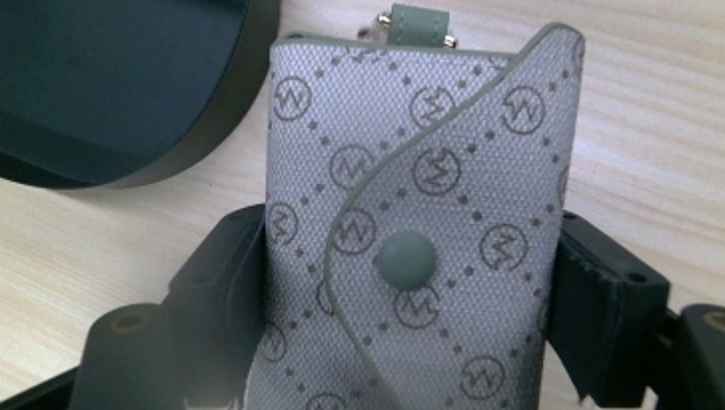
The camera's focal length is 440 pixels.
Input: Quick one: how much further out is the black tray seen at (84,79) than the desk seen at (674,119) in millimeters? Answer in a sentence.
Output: The camera's distance to the black tray seen at (84,79) is greater than its distance to the desk seen at (674,119) by 28 mm.
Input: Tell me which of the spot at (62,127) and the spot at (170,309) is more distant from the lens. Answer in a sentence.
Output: In terms of distance to the camera, between the spot at (62,127) and the spot at (170,309) the larger belongs to the spot at (62,127).
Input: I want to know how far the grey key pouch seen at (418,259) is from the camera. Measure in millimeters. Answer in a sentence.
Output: The picture puts the grey key pouch seen at (418,259) at a depth of 66 mm.
